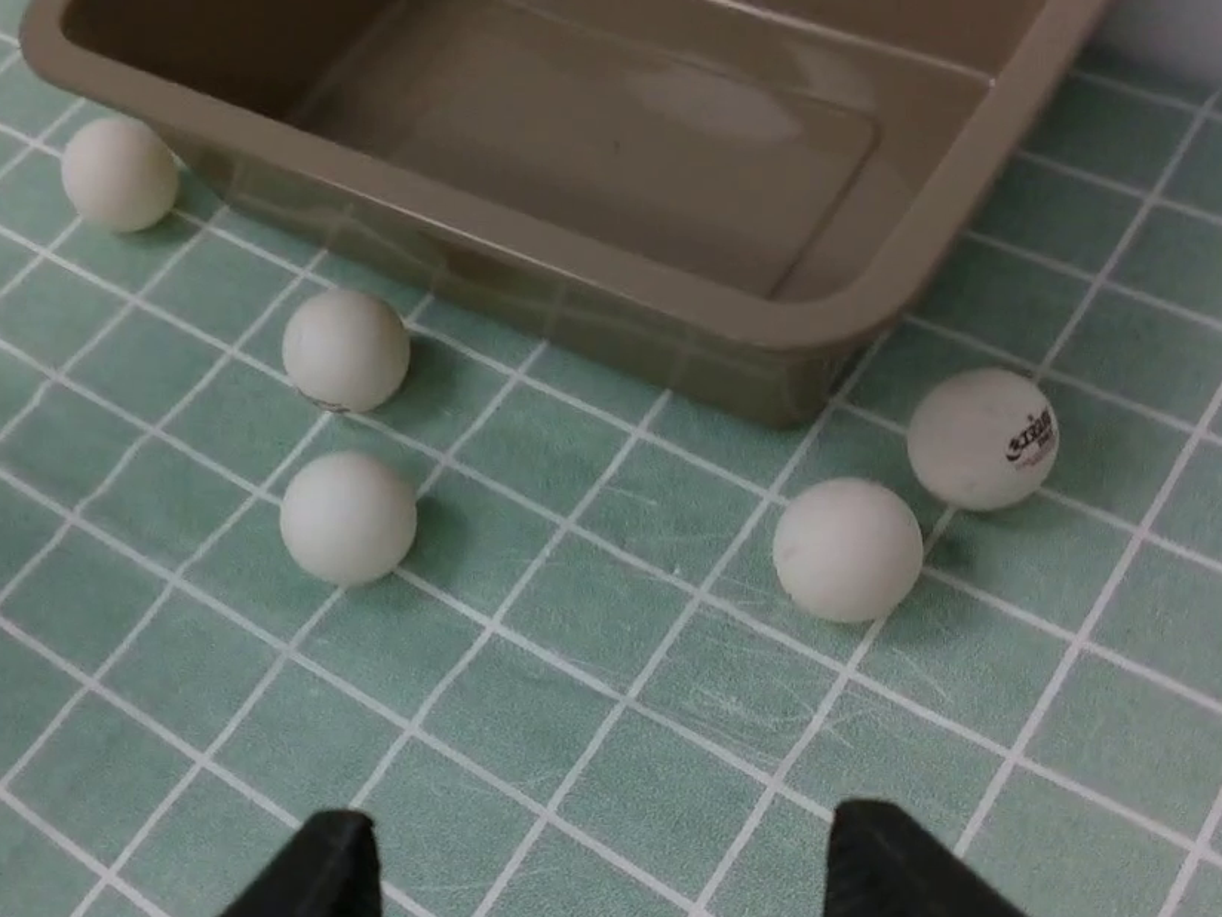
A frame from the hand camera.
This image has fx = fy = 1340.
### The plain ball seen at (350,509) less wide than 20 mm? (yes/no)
No.

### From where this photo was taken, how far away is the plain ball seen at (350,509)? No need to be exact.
It's about 342 mm away.

